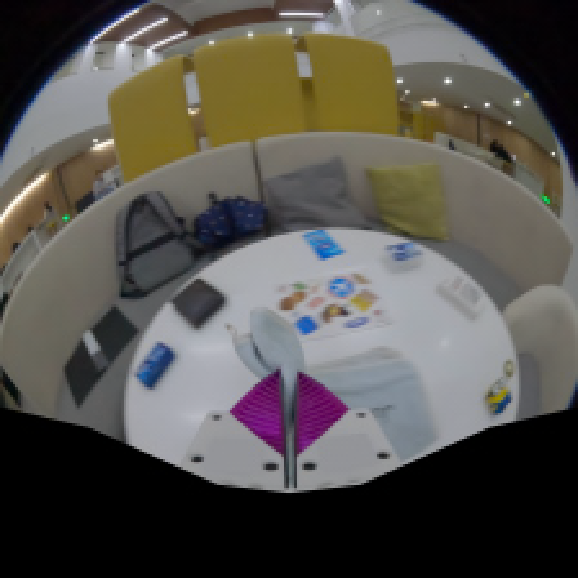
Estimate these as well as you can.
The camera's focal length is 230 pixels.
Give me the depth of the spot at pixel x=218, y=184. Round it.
Close to 107 cm.
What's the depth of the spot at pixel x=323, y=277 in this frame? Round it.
About 50 cm from the camera.
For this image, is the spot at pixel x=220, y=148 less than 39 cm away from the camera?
No.
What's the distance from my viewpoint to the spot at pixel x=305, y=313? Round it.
Roughly 43 cm from the viewpoint.
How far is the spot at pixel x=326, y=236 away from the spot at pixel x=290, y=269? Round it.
About 16 cm apart.
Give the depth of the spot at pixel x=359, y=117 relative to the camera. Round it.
Depth: 100 cm.
